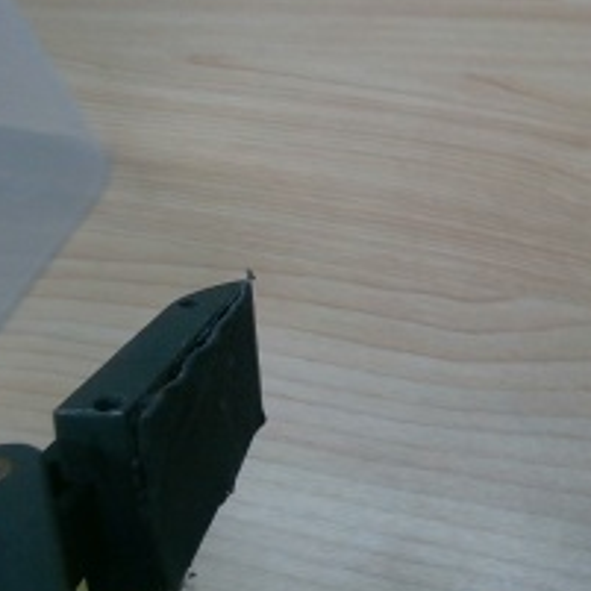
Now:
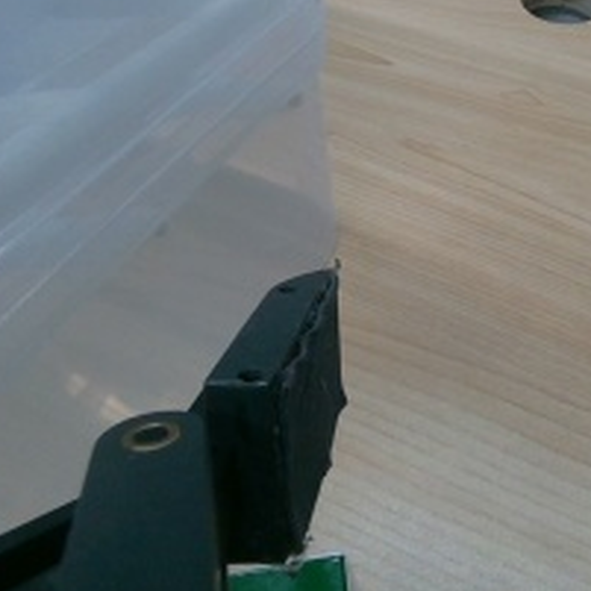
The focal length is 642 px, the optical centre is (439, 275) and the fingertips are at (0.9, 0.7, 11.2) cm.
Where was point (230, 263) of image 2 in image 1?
out of view
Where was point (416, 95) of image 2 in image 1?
[199, 10]
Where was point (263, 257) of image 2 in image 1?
[13, 208]
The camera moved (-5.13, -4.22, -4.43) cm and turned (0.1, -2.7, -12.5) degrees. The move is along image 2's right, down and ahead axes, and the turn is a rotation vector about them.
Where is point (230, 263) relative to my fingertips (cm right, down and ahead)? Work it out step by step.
Match in image 1: out of view, so can't triangulate
Estimated depth: about 23.5 cm
Right of the camera = (x - centre x) * depth / focal length = (230 - 439) * 23.5 / 642 = -7.7 cm
Down from the camera = (y - centre y) * depth / focal length = (263 - 275) * 23.5 / 642 = -0.4 cm
Offset = (right, down, depth) - fingertips = (-7.7, -0.4, 23.5) - (0.9, 0.7, 11.2) = (-8.6, -1.1, 12.3) cm
Is that point where the fingertips would close? no
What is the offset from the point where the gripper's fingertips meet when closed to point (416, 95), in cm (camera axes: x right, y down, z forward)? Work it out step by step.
Match in image 1: (199, 10)
Lens distortion: small
Corrected for the turn = (199, 10) rotated by (-0.1, 2.7, 12.5) degrees = (294, -27)
Parallax in x = 294 - 416 = -122 px
Pixels from centre = 294 - 439 = -145 px
Depth = (focal length * move right - pixels from centre * move ahead) / parallax = (642 * (-5.13) - (-145) * (-4.43)) / (-122) = (-3293.46 - 642.35) / (-122) = -3935.81 / (-122) = 32.3 cm
Right of the camera = (x - centre x) * depth / focal length = (416 - 439) * 32.3 / 642 = -1.2 cm
Down from the camera = (y - centre y) * depth / focal length = (95 - 275) * 32.3 / 642 = -9.1 cm
Offset = (right, down, depth) - fingertips = (-1.2, -9.1, 32.3) - (0.9, 0.7, 11.2) = (-2.1, -9.8, 21.1) cm
Is that point where the fingertips would close? no
